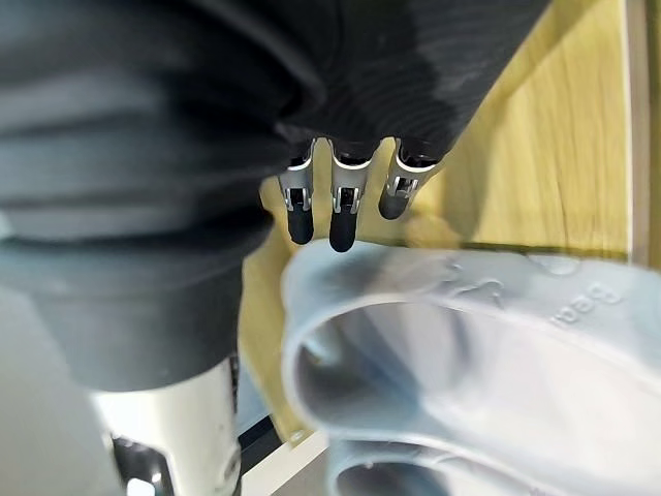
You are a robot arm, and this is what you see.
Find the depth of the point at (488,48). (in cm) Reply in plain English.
It's 5.4 centimetres away.
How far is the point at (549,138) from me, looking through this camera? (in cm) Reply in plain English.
About 10.9 centimetres.
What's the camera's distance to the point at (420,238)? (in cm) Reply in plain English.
The depth is 16.6 centimetres.
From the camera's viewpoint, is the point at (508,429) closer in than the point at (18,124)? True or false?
false
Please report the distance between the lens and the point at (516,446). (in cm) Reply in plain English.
Close to 12.3 centimetres.
